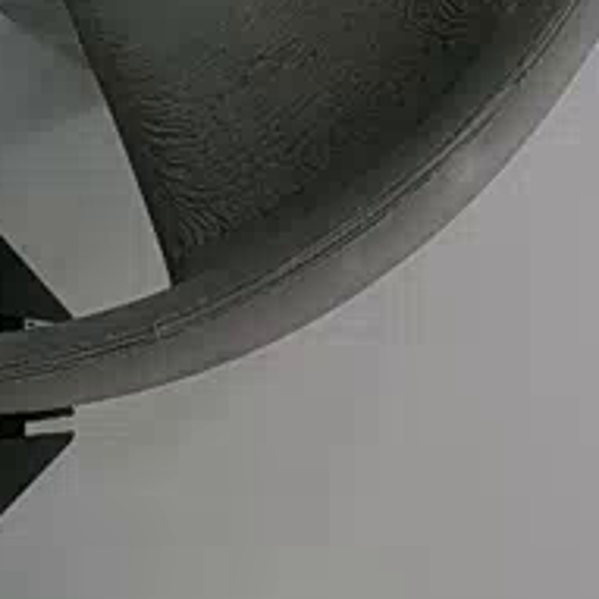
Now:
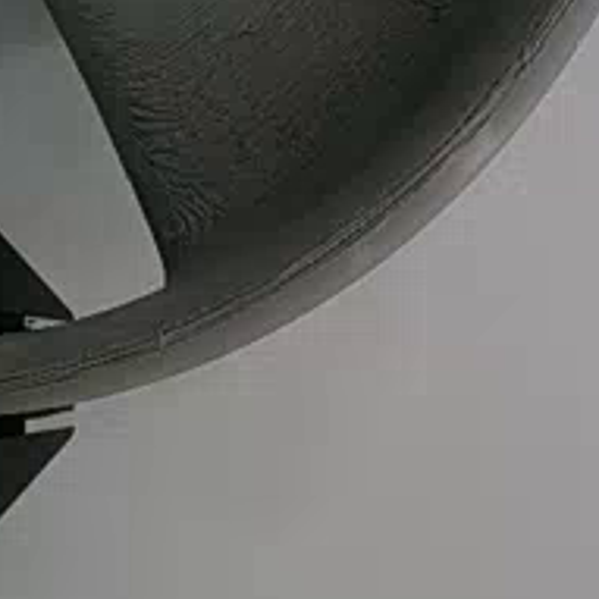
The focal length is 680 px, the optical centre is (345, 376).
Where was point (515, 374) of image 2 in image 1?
[537, 473]
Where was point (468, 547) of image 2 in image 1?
out of view
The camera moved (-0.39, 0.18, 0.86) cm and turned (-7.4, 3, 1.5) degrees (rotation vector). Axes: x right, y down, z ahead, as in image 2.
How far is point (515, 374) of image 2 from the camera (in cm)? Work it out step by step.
Match in image 1: (537, 473)
Lens distortion: small
Corrected for the turn = (537, 473) rotated by (7.4, -3, -1.5) degrees = (499, 379)
Disparity in x = 499 - 515 = -16 px
Pixels from centre = 499 - 345 = 154 px
Depth = (focal length * move right - pixels from centre * move ahead) / disparity = (680 * (-0.39) - 154 * 0.86) / (-16) = (-265.2 - 132.44) / (-16) = -397.64 / (-16) = 24.9 cm
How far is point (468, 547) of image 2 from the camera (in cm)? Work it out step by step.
Match in image 1: out of view, so can't triangulate
Estimated depth: about 25.0 cm
